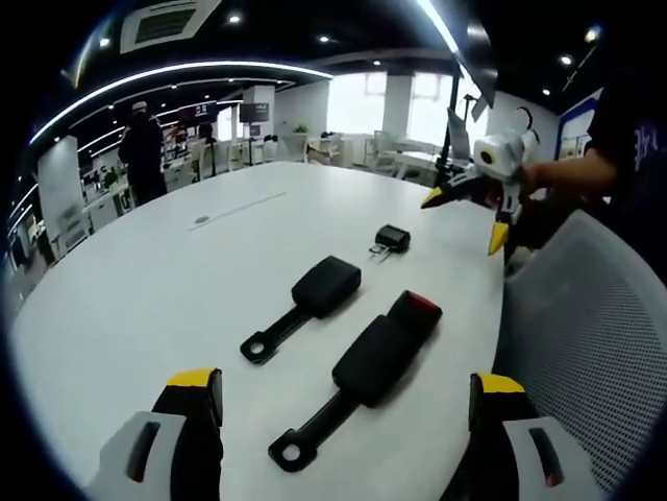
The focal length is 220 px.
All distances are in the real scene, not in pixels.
As the crow flies, point (280, 278) to point (336, 147) is 4181 millimetres.
The nearer to the camera, of point (371, 80) and point (280, 278), is point (280, 278).
Comparing point (367, 296) and point (336, 147), the more distant object is point (336, 147).
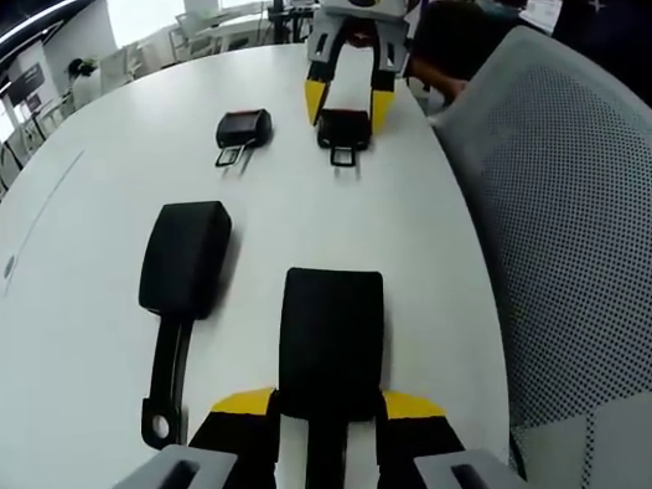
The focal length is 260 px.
As the crow flies, point (117, 279) to point (388, 58) is 318 millimetres.
The nearer to the camera, of point (229, 169) and point (117, 279), is point (117, 279).
Comparing point (403, 305) and point (329, 205), the more distant object is point (329, 205).
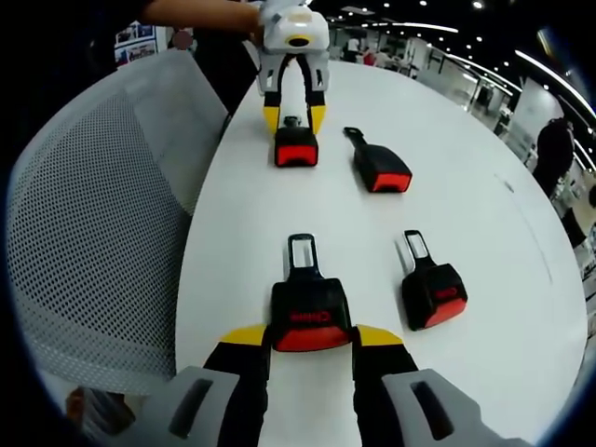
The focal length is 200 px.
As the crow flies, point (371, 314) to point (338, 186) is 138 millimetres.
The nearer to the camera, of point (314, 382) and point (264, 314), is point (314, 382).
Comparing point (371, 314) and point (291, 308), the more distant object is point (371, 314).
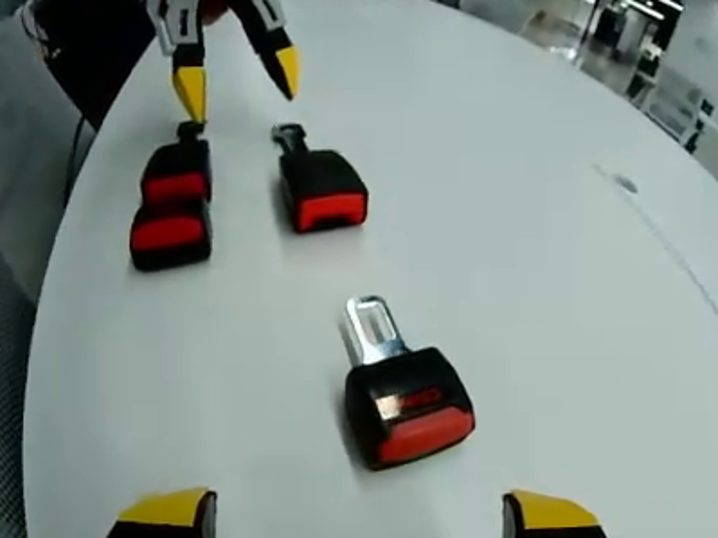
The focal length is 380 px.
As the crow flies, point (574, 493) to point (256, 265) is 230 millimetres.
The nearer to the camera, of point (574, 493) and point (270, 40), is point (574, 493).
Comparing point (420, 506) and point (123, 159), the more distant object is point (123, 159).
